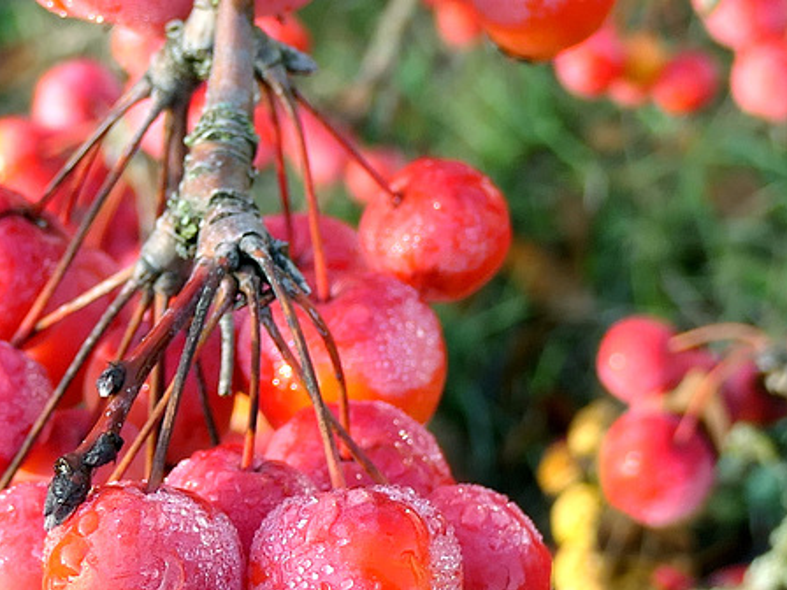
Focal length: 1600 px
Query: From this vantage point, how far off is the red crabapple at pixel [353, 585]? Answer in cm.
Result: Roughly 16.2 cm
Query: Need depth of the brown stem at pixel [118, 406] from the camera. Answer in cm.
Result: Roughly 16.4 cm
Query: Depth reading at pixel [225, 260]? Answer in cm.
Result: Roughly 17.3 cm
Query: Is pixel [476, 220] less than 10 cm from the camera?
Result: No
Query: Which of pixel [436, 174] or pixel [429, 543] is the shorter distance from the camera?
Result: Pixel [429, 543]
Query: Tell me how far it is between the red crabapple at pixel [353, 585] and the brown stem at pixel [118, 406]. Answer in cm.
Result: Roughly 3.0 cm
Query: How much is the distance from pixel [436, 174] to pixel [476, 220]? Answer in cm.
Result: Roughly 0.9 cm
